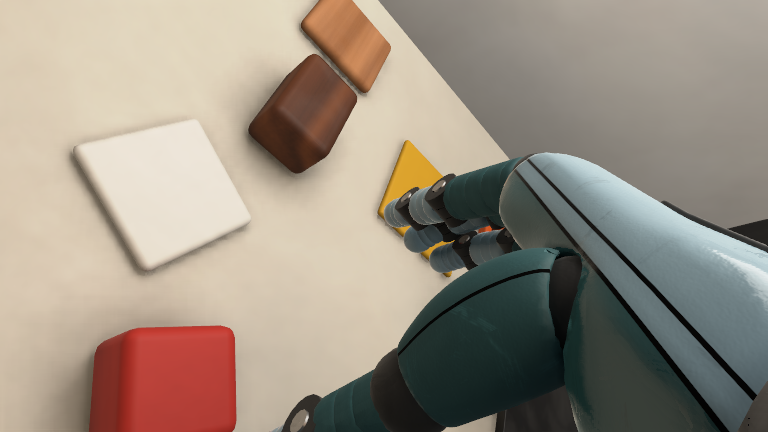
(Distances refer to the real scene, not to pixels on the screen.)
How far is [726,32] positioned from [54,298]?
94.8 centimetres

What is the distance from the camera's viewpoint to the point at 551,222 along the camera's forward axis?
90 mm

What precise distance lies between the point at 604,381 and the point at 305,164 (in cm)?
34.7

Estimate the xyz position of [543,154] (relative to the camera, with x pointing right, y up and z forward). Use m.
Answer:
(0.039, 0.015, 0.113)

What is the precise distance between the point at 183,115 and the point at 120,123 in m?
0.047

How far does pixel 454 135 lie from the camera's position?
2.074ft

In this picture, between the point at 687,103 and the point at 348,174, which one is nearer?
the point at 348,174

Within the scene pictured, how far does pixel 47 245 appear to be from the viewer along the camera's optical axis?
263 millimetres

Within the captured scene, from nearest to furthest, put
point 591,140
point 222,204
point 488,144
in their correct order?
1. point 222,204
2. point 488,144
3. point 591,140

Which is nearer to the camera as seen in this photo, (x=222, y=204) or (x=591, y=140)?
(x=222, y=204)

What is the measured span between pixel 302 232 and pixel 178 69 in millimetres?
161

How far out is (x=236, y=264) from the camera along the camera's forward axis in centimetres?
34.2

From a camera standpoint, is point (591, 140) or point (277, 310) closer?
point (277, 310)

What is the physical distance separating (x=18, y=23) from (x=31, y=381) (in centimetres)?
21.8

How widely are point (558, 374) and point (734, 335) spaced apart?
28 millimetres

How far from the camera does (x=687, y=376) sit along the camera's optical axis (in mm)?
54

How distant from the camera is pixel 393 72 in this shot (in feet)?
1.881

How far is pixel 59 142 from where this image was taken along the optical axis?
284 mm

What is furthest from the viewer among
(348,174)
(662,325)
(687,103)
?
(687,103)

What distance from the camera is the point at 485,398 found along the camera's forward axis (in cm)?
8.1

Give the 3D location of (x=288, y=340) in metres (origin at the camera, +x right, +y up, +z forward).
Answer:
(-0.073, -0.096, 0.353)

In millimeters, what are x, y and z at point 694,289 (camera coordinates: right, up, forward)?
(41, -10, 60)

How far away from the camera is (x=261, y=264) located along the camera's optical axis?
35.7 centimetres
